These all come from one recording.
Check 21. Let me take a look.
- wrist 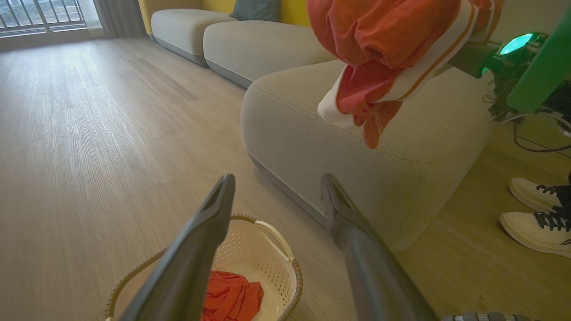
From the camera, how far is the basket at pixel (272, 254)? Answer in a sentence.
The basket at pixel (272, 254) is at a depth of 46.2 cm.
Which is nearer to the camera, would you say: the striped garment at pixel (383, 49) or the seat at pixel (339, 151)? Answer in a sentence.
Of the striped garment at pixel (383, 49) and the seat at pixel (339, 151), the one in front from the camera's view is the striped garment.
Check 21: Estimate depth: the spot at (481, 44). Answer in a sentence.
The spot at (481, 44) lies at roughly 16.8 cm from the camera.
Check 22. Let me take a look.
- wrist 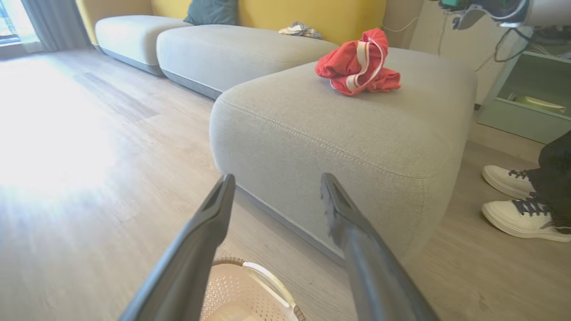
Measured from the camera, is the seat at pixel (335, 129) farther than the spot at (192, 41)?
No.
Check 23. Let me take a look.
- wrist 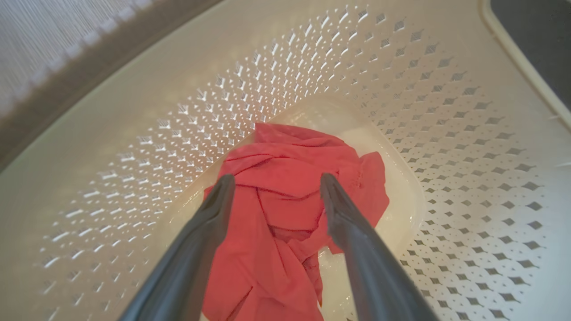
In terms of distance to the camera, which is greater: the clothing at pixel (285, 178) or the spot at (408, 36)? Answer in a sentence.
Between the clothing at pixel (285, 178) and the spot at (408, 36), the more distant from the lens is the clothing at pixel (285, 178).
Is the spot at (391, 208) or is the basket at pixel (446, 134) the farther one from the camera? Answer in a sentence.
Seen from the camera, of the spot at (391, 208) and the basket at pixel (446, 134) the further one is the spot at (391, 208).
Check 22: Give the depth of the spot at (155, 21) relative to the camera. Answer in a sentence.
In camera coordinates, the spot at (155, 21) has a depth of 162.5 cm.
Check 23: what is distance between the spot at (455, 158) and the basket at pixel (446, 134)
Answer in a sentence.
The real-world distance between the spot at (455, 158) and the basket at pixel (446, 134) is approximately 2.1 cm.
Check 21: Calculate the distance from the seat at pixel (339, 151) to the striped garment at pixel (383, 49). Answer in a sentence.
distance from the seat at pixel (339, 151) to the striped garment at pixel (383, 49) is roughly 29.1 cm
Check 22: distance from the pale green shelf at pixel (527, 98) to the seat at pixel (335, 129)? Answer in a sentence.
In the real scene, the pale green shelf at pixel (527, 98) and the seat at pixel (335, 129) are separated by 151.3 cm, point to point.
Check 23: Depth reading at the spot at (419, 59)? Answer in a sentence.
The distance from the camera to the spot at (419, 59) is 13.6 cm.
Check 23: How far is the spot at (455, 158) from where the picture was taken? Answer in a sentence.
The spot at (455, 158) sits 16.5 cm from the camera.
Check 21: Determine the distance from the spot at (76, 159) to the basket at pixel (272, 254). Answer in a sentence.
The spot at (76, 159) and the basket at pixel (272, 254) sit about 89.7 cm from each other.
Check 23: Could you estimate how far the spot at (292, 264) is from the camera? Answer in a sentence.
The spot at (292, 264) appears at a camera distance of 18.0 cm.
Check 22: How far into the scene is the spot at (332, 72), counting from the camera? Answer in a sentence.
The spot at (332, 72) sits 47.9 cm from the camera.
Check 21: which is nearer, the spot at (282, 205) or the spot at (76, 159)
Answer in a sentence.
Comparing how far the spot at (282, 205) and the spot at (76, 159) are from the camera, the nearer is the spot at (282, 205).
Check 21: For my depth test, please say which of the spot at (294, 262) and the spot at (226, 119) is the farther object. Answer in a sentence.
Of the spot at (294, 262) and the spot at (226, 119), the one with the larger depth is the spot at (226, 119).
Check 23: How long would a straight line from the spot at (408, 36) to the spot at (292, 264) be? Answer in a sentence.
The estimated distance from the spot at (292, 264) to the spot at (408, 36) is 18.2 cm.
